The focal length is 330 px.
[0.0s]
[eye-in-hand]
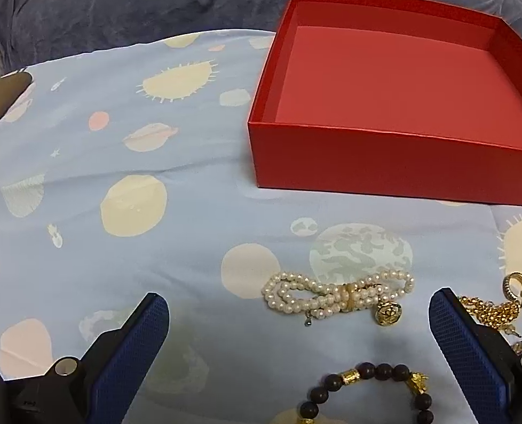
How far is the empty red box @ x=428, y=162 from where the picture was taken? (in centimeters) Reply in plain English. As far as I can tell, the empty red box @ x=428, y=162 is 15.5 centimeters from the camera.
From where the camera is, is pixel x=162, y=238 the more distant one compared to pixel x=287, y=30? No.
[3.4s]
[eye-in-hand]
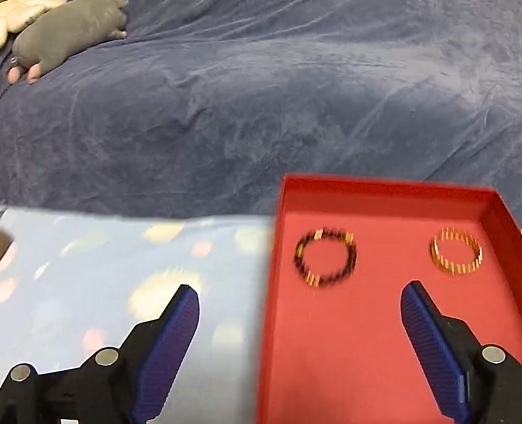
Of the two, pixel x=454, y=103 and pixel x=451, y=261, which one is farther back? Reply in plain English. Depth comparison of pixel x=454, y=103 and pixel x=451, y=261: the farther is pixel x=454, y=103.
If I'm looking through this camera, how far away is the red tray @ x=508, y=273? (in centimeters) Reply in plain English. The image puts the red tray @ x=508, y=273 at a depth of 25.9 centimeters.
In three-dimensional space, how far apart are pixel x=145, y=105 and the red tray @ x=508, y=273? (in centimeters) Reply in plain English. The distance separating pixel x=145, y=105 and the red tray @ x=508, y=273 is roughly 73.7 centimeters.
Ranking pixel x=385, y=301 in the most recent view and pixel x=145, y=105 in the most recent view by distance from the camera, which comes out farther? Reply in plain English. Of pixel x=385, y=301 in the most recent view and pixel x=145, y=105 in the most recent view, the camera is farther from pixel x=145, y=105 in the most recent view.
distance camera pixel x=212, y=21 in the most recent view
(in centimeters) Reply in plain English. The distance from the camera to pixel x=212, y=21 in the most recent view comes out to 92.9 centimeters.
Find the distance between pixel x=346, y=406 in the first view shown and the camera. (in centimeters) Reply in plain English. Relative to the camera, pixel x=346, y=406 in the first view shown sits at a depth of 12.2 centimeters.
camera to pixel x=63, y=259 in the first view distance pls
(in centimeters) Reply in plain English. Pixel x=63, y=259 in the first view sits 17.5 centimeters from the camera.
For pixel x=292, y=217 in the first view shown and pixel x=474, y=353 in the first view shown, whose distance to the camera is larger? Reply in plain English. Between pixel x=292, y=217 in the first view shown and pixel x=474, y=353 in the first view shown, the more distant from the lens is pixel x=292, y=217 in the first view shown.
